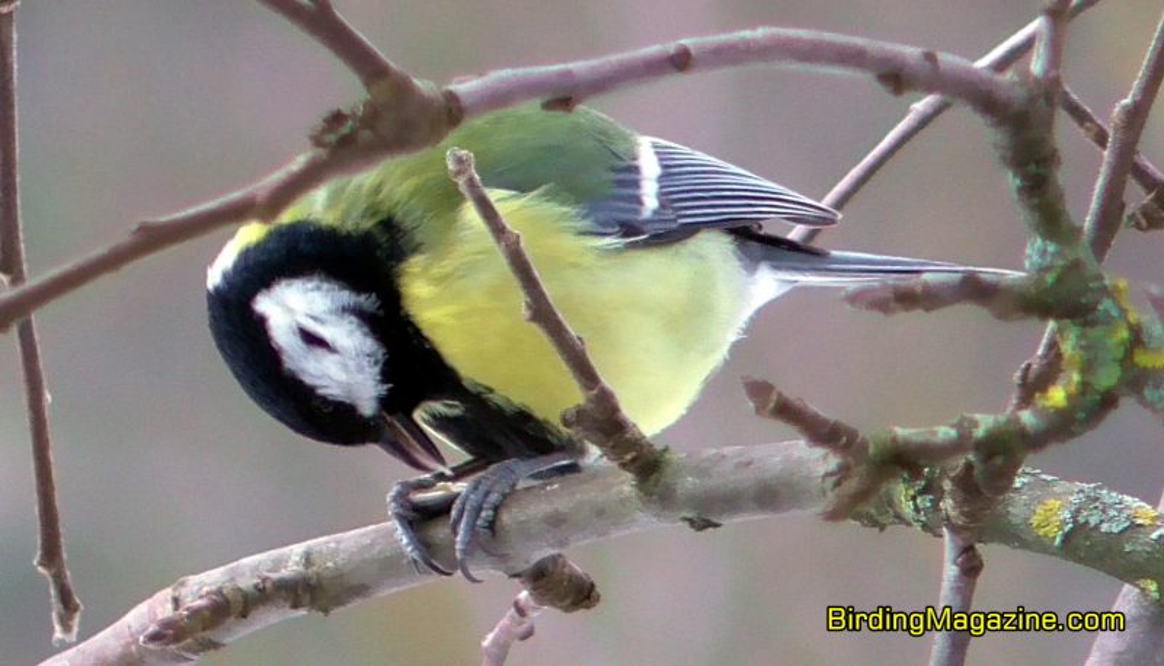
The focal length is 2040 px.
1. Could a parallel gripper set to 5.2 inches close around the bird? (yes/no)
yes
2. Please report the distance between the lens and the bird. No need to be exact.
12 inches
